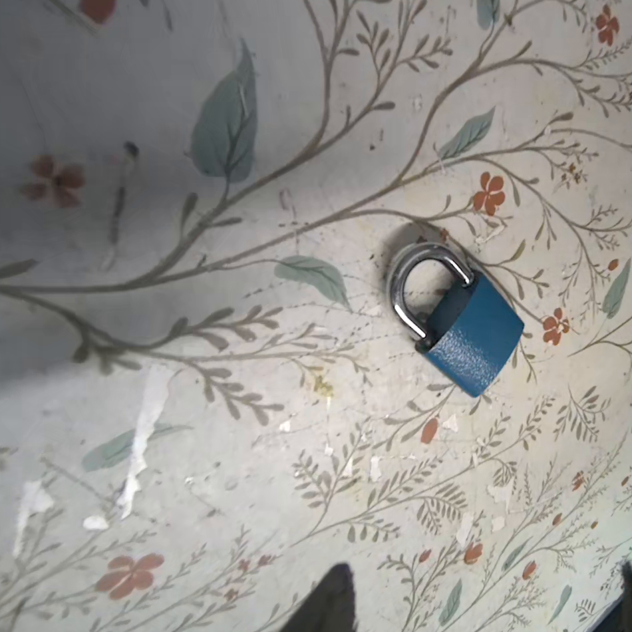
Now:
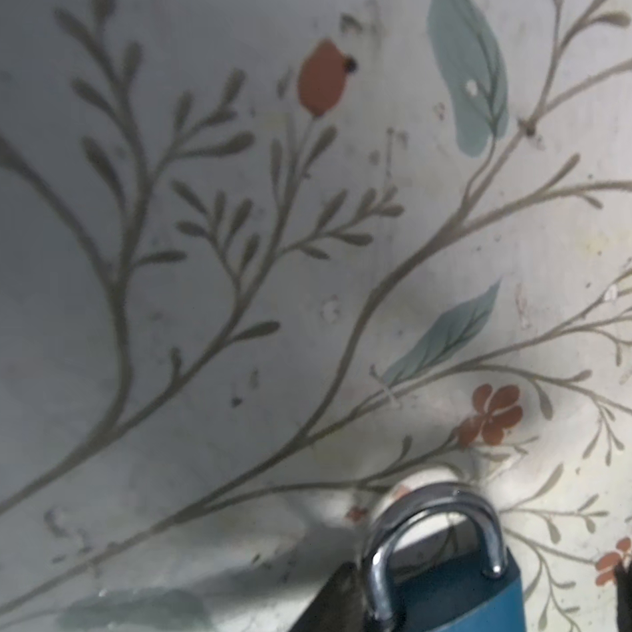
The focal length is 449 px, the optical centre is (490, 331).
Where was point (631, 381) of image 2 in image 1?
[559, 192]
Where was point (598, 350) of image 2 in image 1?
[542, 165]
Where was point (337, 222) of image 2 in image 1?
[423, 52]
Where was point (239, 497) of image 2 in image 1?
[367, 211]
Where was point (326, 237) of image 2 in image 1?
[418, 59]
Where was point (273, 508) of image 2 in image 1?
[382, 224]
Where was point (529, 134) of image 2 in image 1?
[509, 23]
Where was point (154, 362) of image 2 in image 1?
[339, 111]
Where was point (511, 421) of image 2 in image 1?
[499, 201]
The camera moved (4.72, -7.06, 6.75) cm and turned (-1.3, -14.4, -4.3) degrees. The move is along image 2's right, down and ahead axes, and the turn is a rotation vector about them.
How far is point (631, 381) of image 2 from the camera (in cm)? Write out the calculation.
Same point in image 1: (559, 192)
Lens distortion: small, but non-square pixels can throw off triangulation
Depth by eye ≈ 11.8 cm
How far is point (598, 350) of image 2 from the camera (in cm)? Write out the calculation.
Same point in image 1: (542, 165)
Lens distortion: small, but non-square pixels can throw off triangulation
Depth by eye ≈ 10.9 cm
